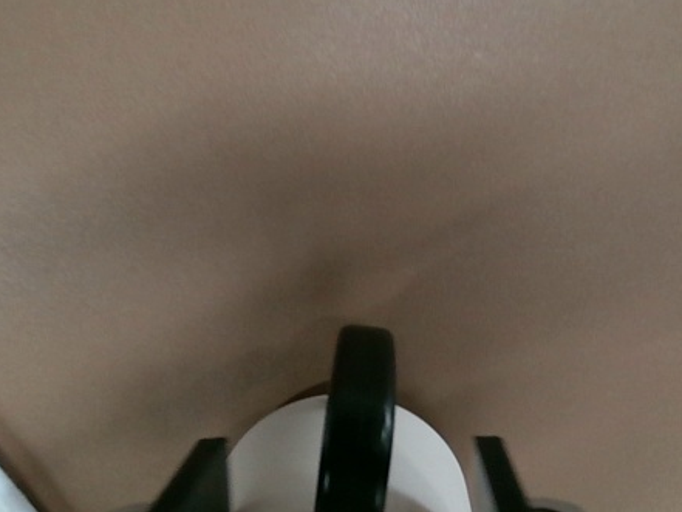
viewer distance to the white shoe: No white shoe in this image
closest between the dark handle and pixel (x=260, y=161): The dark handle
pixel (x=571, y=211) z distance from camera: 18.5 centimeters
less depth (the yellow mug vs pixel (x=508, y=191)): No yellow mug in view
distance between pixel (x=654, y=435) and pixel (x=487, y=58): 14.3 centimeters
